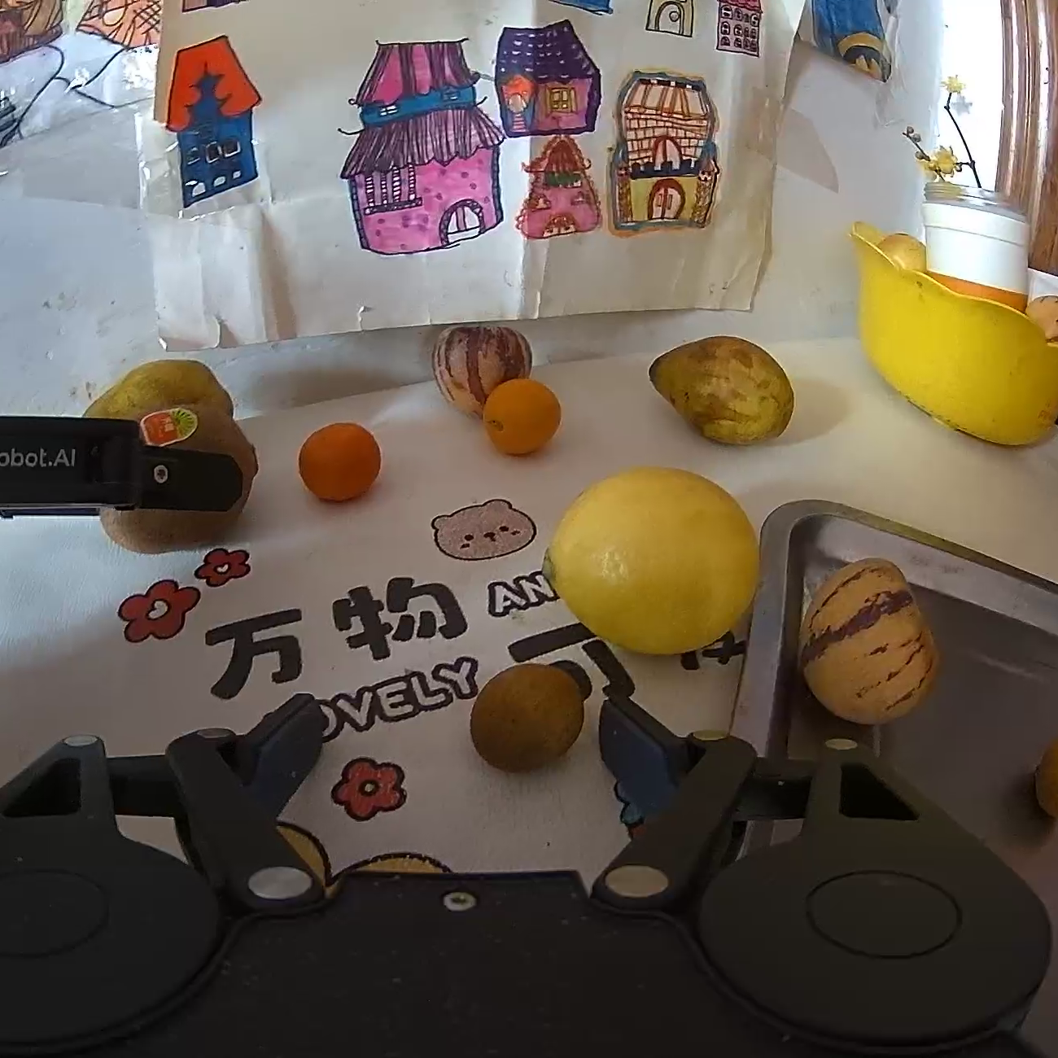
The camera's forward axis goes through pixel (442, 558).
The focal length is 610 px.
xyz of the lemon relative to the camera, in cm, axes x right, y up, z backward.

(5.1, 0.0, -15.6)

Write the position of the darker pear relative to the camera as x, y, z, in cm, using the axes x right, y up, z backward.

(11.9, 7.7, -25.0)

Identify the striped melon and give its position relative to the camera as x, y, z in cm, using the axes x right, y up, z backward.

(10.8, -2.2, -13.5)

